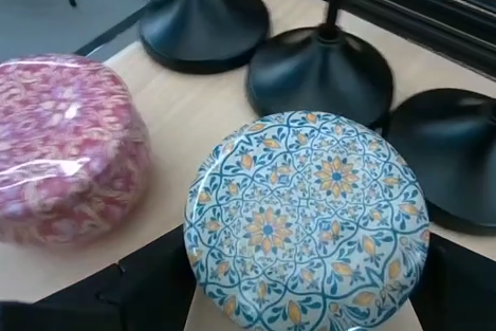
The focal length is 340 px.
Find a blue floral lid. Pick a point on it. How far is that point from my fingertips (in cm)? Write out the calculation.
Where the fingertips would meet: pixel (298, 237), depth ≈ 11.0 cm
Blue floral lid: pixel (311, 222), depth ≈ 8.6 cm
Forward = object depth - fingertip depth = 8.6 - 11.0 = -2.4 cm
Right of the fingertips ≈ 0.1 cm
Down from the fingertips ≈ -0.8 cm
Total distance = sqrt(forward^2 + right^2 + down^2) = sqrt((-2.4)^2 + 0.1^2 + (-0.8)^2) = 2.5 cm
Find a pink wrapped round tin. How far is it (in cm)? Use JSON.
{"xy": [31, 143], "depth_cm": 9.8}
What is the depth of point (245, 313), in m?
0.081
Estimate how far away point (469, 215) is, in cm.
12.4
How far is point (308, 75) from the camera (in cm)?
14.5
